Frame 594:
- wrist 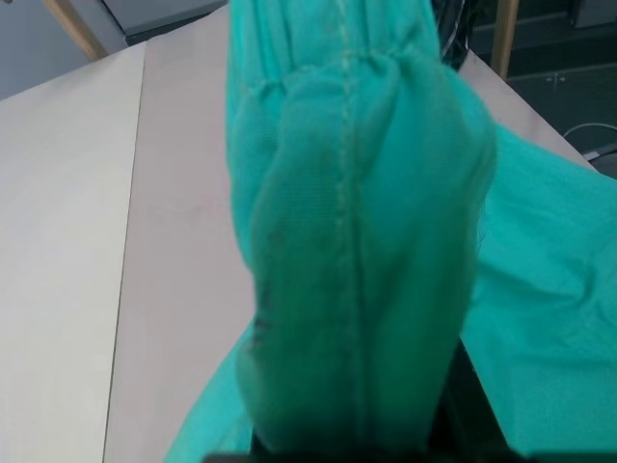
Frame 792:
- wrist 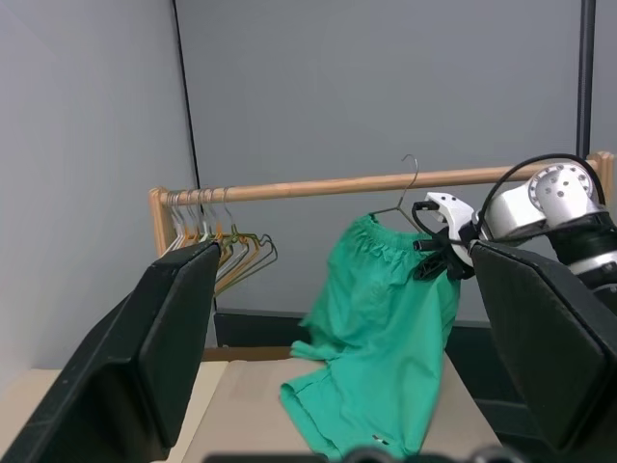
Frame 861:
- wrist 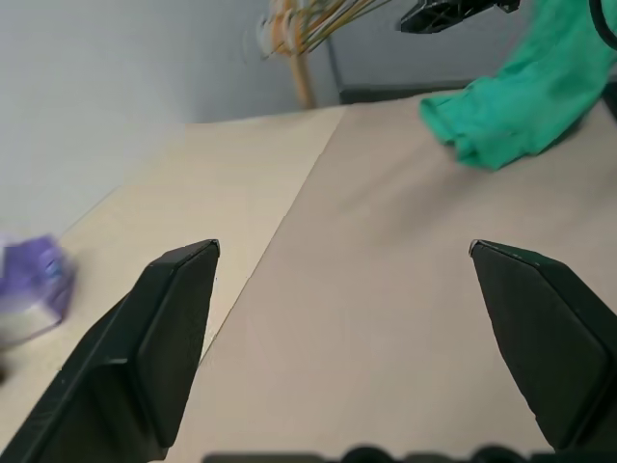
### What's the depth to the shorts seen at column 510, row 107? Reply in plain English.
Estimated at 0.475 metres.

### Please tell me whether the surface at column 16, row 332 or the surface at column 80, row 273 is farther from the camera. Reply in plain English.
That's the surface at column 80, row 273.

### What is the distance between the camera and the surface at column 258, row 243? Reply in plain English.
Maybe 0.462 metres.

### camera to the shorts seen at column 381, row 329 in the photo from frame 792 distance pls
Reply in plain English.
About 0.601 metres.

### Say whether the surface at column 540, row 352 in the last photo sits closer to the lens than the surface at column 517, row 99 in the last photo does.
Yes.

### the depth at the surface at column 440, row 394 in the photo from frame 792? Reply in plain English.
0.558 metres or so.

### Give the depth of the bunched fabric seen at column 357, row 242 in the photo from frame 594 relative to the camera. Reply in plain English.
The bunched fabric seen at column 357, row 242 in the photo from frame 594 sits about 0.072 metres away.

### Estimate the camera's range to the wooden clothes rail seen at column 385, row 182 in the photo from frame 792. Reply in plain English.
0.574 metres or so.

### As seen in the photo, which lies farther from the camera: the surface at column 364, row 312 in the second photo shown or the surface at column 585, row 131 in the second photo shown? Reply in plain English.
The surface at column 585, row 131 in the second photo shown lies farther out.

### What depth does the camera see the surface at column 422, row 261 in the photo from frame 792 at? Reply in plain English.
Close to 0.535 metres.

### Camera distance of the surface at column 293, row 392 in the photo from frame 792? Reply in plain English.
Its depth is about 0.581 metres.

